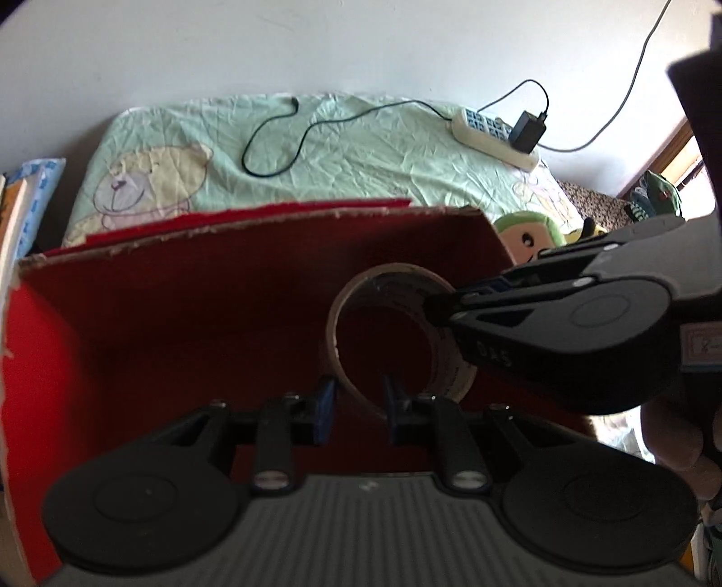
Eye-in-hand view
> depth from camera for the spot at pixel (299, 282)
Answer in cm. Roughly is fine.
It's 21cm away.
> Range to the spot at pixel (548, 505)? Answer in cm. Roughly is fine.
Depth: 5cm.
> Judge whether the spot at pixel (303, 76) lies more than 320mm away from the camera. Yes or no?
Yes
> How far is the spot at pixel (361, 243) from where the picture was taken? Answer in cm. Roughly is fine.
Around 20cm.
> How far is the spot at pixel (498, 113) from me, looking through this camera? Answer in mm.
Depth: 607mm.
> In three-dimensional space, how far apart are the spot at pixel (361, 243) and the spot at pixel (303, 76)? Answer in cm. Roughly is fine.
Just about 39cm.
